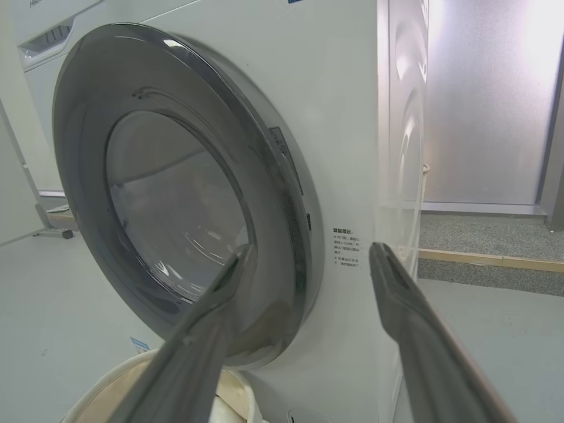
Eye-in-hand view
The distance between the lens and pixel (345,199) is 0.282 m.
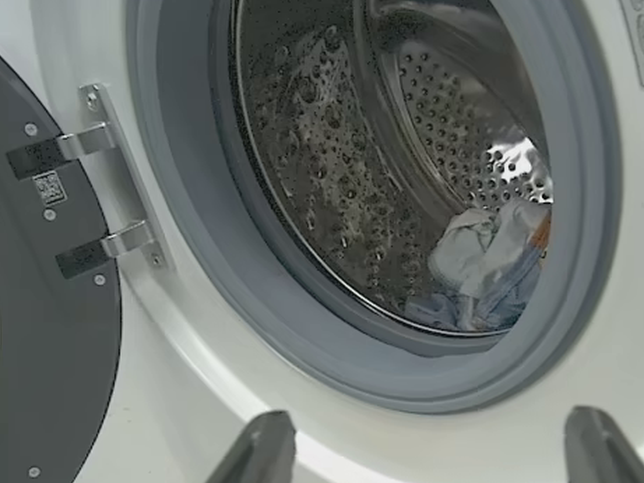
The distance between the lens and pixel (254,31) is 0.502 m.
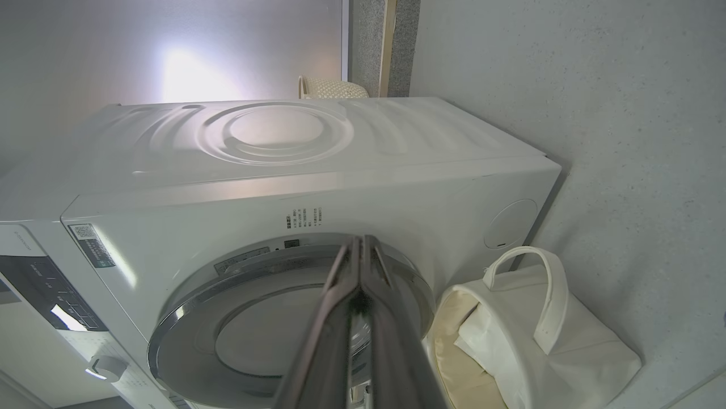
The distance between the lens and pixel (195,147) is 0.387 m.
